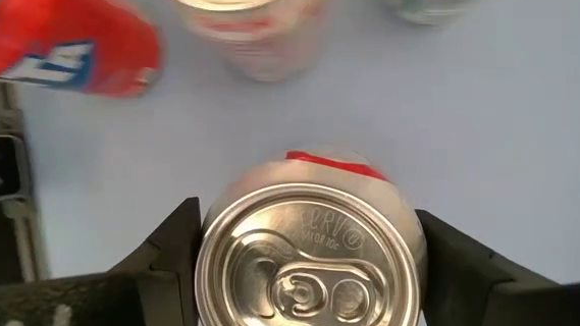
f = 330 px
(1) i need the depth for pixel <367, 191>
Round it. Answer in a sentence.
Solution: The estimated depth of pixel <367, 191> from the camera is 8 cm.
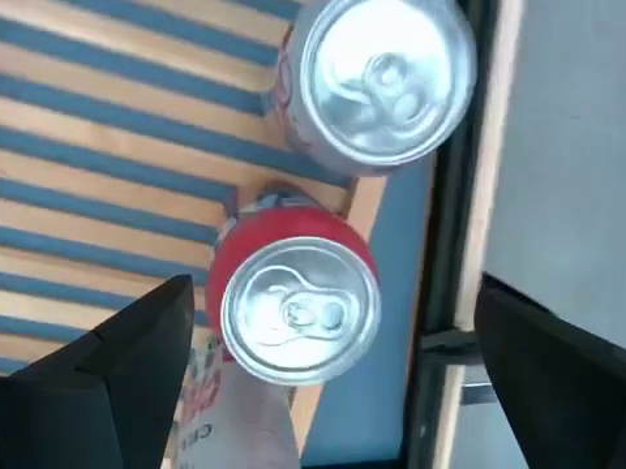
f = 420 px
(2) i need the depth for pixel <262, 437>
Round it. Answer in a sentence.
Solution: The estimated depth of pixel <262, 437> from the camera is 18 cm.
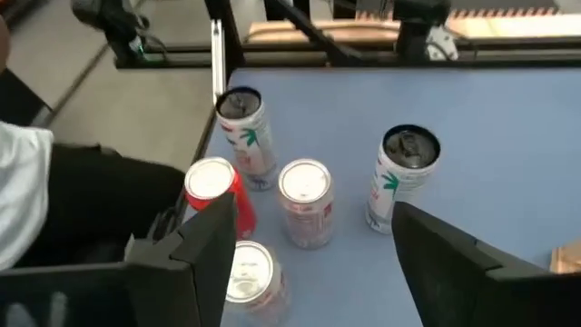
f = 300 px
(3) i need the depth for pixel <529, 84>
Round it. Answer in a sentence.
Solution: The estimated depth of pixel <529, 84> from the camera is 52 cm.
